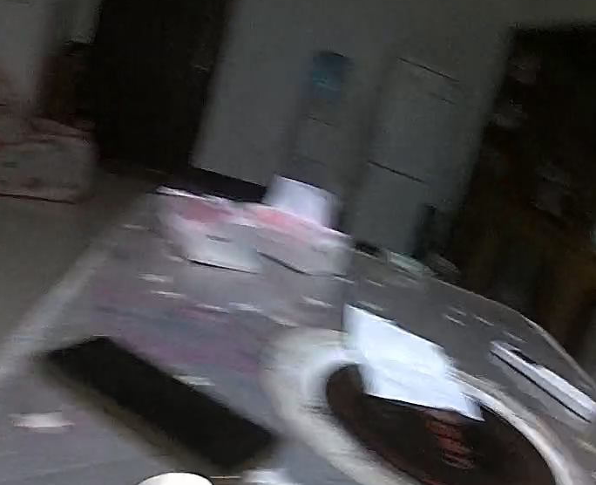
Prompt: What depth does the camera see the surface at (x=163, y=388) at?
Response: Close to 1.4 ft.

Prompt: Estimate how far from the lens the surface at (x=272, y=105) is.
Response: That's 15.8 ft.

Prompt: Find the distance between the surface at (x=183, y=173) and the camera.
Response: The camera is 15.8 ft from the surface at (x=183, y=173).

